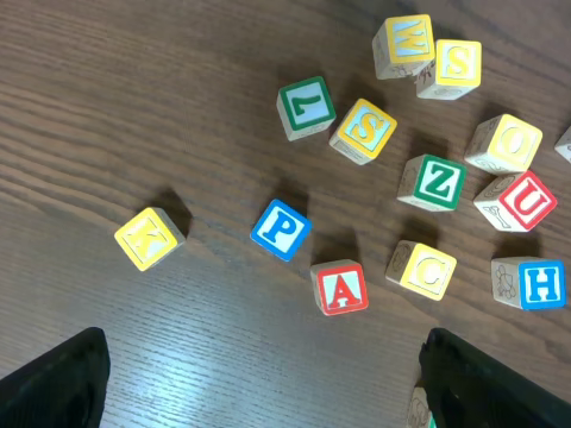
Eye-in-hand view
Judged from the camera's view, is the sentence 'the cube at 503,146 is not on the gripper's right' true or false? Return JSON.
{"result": "false"}
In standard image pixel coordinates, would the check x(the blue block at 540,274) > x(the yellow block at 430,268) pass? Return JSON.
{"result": "yes"}
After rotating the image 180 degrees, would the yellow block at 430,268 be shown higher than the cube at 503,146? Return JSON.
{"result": "yes"}
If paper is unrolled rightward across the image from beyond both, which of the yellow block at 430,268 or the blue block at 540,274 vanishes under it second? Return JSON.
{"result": "the blue block"}
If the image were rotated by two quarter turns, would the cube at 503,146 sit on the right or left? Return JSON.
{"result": "left"}
